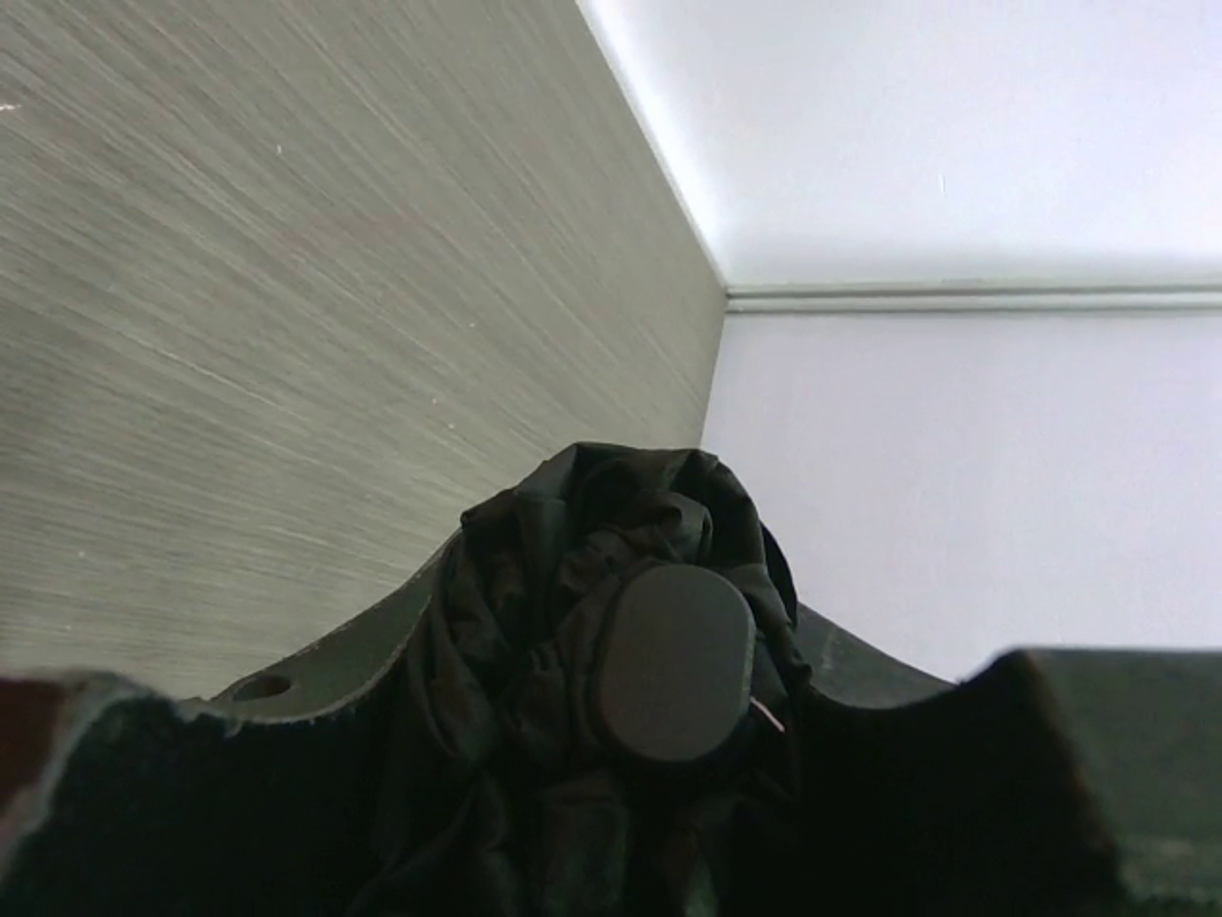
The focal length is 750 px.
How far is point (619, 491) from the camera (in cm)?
9.9
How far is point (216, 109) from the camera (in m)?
0.296
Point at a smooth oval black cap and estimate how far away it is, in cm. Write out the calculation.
Pixel: (669, 660)
Endpoints: (668, 762), (682, 564)
Apparent size = √((682 − 668)² + (762 − 564)²) = 198 px
Physical size ≈ 2.1 cm
Distance = focal length × physical size ÷ apparent size = 750 × 2.1 ÷ 198 = 8.0 cm
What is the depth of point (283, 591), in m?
0.343
